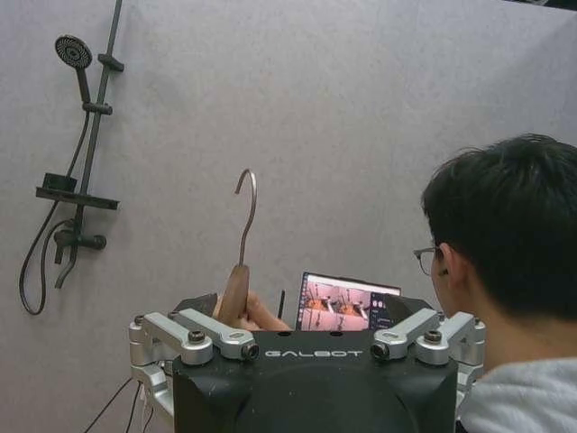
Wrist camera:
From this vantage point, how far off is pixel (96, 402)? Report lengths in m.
1.432 m.
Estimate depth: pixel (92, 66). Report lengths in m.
1.440 m.
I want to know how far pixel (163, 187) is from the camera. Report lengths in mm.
1437 mm.
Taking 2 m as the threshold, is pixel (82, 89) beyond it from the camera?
No.
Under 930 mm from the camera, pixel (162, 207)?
No.
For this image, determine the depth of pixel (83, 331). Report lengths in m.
1.436 m.
